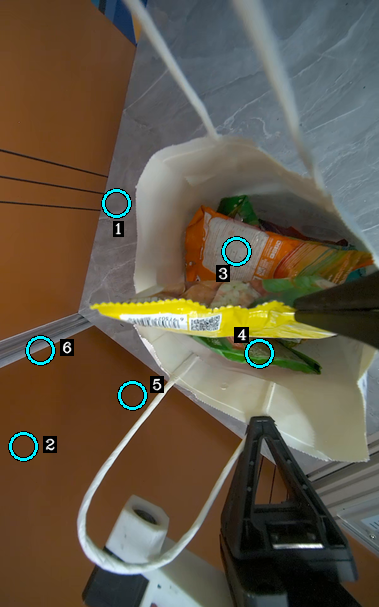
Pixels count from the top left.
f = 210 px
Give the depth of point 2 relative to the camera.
15.8 inches from the camera.
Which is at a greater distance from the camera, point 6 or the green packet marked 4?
My answer is point 6.
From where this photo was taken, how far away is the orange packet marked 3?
The depth is 8.4 inches.
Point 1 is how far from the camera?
18.9 inches or so.
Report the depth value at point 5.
It's roughly 22.2 inches from the lens.
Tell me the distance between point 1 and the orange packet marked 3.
About 14.8 inches apart.
